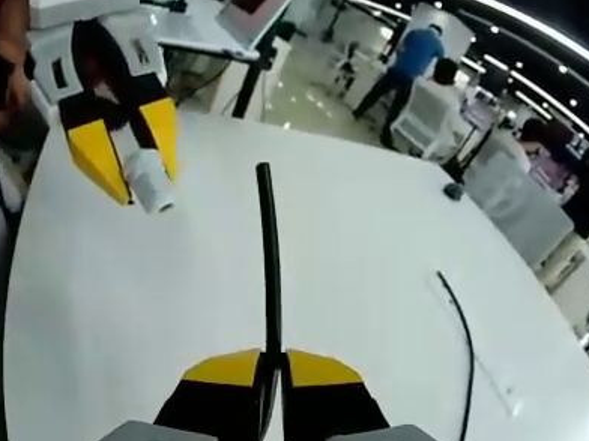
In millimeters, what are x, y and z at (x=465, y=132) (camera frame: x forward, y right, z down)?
(2755, 1711, -830)

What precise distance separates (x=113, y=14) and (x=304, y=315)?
338 mm

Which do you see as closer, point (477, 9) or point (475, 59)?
point (477, 9)

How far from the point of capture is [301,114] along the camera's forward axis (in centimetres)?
315.9

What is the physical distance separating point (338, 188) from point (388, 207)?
0.400ft

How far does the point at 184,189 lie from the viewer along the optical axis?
413 millimetres

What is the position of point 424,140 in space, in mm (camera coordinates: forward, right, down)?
(2586, 1158, -685)

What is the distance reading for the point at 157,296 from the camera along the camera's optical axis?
28.2 cm

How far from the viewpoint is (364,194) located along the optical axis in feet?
2.108

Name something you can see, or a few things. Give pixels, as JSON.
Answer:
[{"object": "cable", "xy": [266, 245]}]

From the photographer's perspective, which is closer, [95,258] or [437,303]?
[95,258]

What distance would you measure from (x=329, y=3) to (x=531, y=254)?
5.655m

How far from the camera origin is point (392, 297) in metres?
0.438

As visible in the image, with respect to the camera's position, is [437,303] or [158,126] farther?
[437,303]

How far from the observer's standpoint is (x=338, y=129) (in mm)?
3296

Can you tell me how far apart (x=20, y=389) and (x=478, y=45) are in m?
6.953

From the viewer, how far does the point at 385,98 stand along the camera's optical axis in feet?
12.182

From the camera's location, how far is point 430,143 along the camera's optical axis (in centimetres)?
254.2
